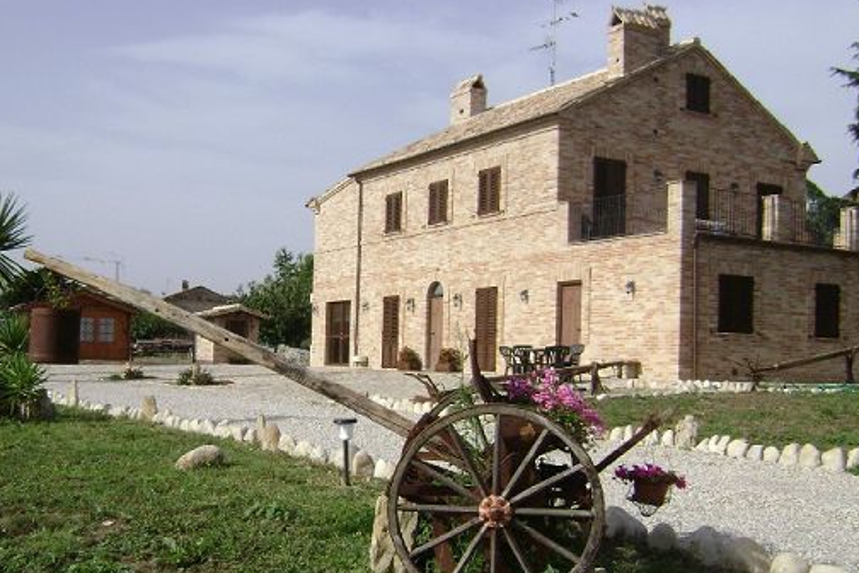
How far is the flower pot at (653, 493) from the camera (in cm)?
530.1
